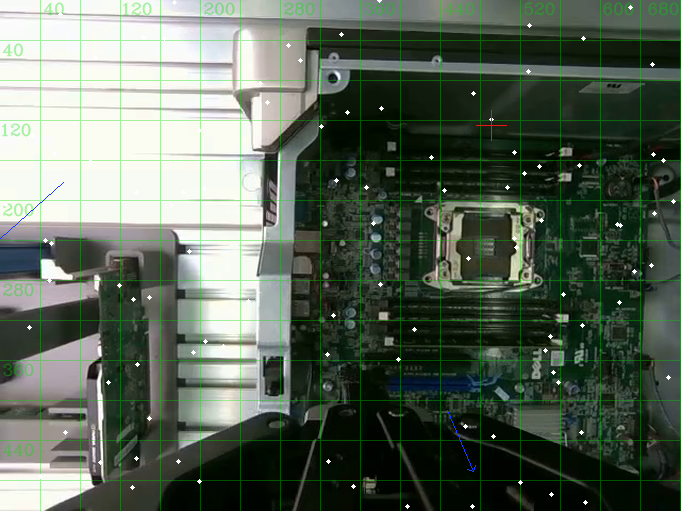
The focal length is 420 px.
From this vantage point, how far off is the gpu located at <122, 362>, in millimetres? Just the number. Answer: 309
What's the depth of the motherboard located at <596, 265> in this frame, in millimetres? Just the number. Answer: 356
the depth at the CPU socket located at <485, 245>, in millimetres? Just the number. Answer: 351
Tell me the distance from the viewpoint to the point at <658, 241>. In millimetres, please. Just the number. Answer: 358
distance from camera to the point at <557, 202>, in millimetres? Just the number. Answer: 354
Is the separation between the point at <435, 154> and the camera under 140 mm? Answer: nope
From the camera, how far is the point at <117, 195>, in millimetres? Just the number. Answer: 366
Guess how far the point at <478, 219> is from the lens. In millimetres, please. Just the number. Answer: 351
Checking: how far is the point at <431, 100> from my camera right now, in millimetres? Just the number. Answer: 271
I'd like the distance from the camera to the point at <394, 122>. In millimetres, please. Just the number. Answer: 325
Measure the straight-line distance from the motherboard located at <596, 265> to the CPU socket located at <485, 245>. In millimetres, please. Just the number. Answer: 99
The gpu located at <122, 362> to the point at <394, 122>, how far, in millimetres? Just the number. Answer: 274
